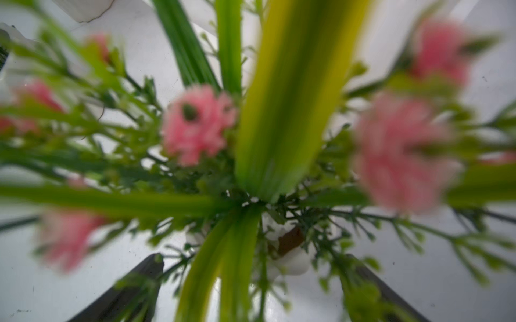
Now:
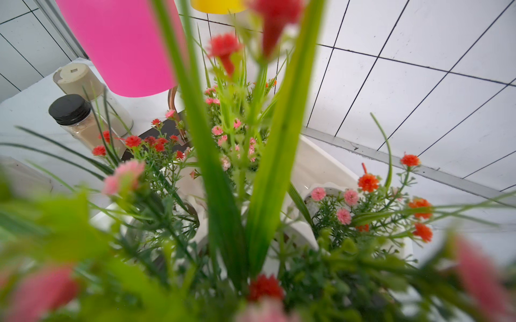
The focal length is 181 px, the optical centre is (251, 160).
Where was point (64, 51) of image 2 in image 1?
out of view
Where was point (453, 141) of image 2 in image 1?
out of view
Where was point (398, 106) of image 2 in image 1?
out of view
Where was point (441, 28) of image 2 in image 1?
out of view
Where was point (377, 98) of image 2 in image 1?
out of view
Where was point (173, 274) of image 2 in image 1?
moved
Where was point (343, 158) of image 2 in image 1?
out of view
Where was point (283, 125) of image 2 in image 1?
moved
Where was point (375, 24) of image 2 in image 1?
out of view
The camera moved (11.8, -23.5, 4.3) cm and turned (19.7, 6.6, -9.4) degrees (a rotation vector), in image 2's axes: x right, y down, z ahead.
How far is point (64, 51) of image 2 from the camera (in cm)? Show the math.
Same point in image 1: out of view, so can't triangulate
Depth ≈ 52.4 cm
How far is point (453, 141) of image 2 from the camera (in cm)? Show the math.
Same point in image 1: out of view, so can't triangulate
Depth ≈ 27.0 cm
